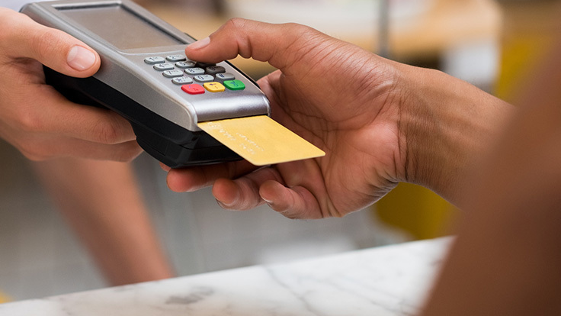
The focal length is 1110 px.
- Going by depth from the camera, is the gold credit card the nearer one relative to the point at (132, 239)?
- Yes
- Quick check: how far is the credit card payment terminal near (152, 79) from the gold credit card near (261, 139)? Use a full sentence.
- From the credit card payment terminal near (152, 79) to the gold credit card near (261, 139) it is 8.5 cm.
- the depth at the credit card payment terminal? Use a full sentence.
- The camera sees the credit card payment terminal at a depth of 72.0 cm.
- Which has the lower depth value, the point at (537, 193) or the point at (374, 158)? Use a full sentence.
- Comparing the point at (537, 193) and the point at (374, 158), the smaller distance from the camera belongs to the point at (537, 193).
- I want to know how far the point at (11, 80) is from the camera. Use a full sentence.
- The estimated depth of the point at (11, 80) from the camera is 79.5 cm.
